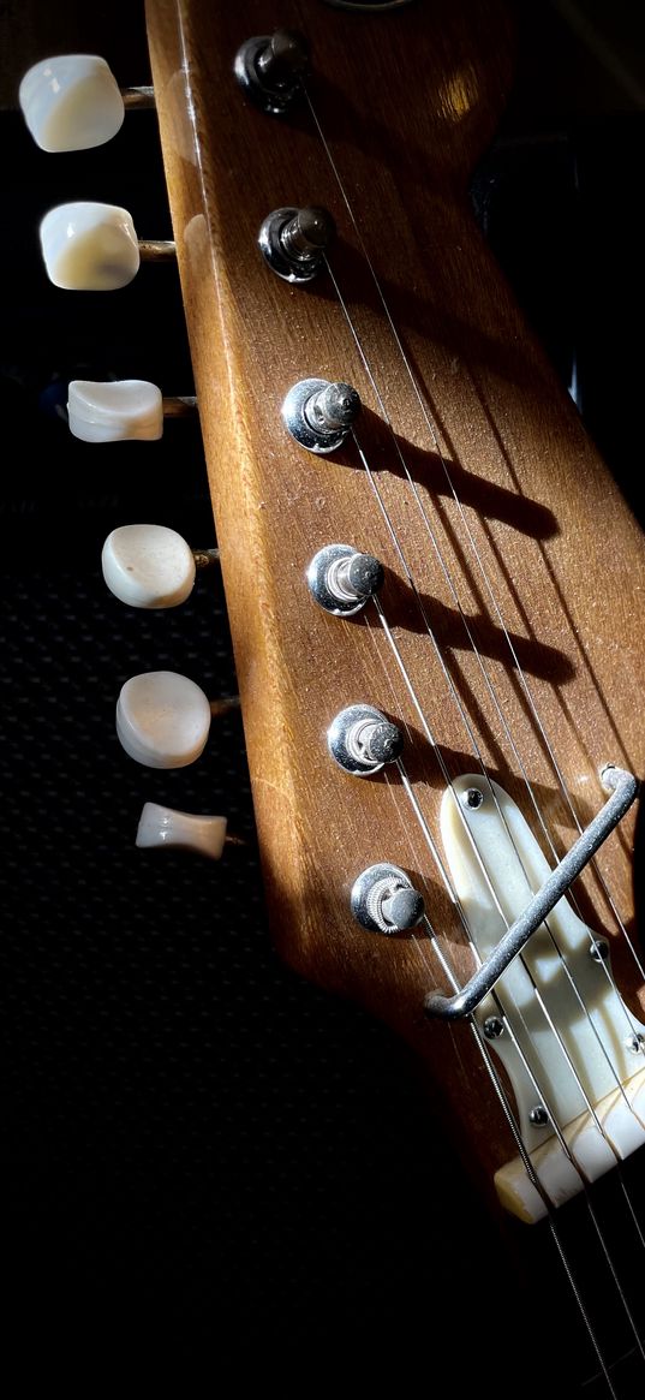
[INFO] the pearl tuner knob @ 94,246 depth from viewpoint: 18.9 cm
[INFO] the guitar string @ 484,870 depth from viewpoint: 20.6 cm
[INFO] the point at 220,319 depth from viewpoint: 19.7 cm
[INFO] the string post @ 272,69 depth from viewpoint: 19.2 cm
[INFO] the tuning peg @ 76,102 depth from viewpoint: 18.6 cm
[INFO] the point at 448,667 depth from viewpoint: 20.9 cm
